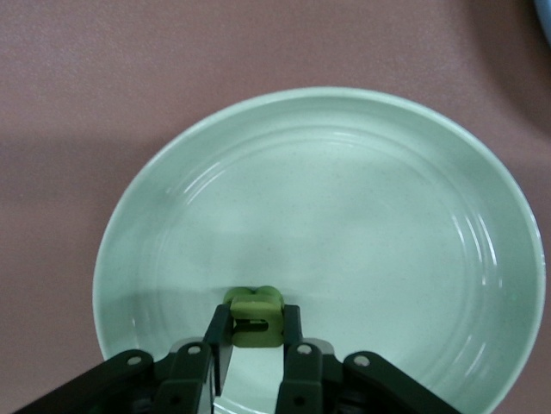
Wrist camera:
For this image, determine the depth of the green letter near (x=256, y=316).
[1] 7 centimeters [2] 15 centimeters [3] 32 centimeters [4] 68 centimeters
2

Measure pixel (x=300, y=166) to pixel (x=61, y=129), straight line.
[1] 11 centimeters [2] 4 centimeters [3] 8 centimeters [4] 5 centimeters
1

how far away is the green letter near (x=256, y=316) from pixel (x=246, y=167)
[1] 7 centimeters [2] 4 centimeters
1

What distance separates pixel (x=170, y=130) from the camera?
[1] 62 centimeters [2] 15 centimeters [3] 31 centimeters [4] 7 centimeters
2

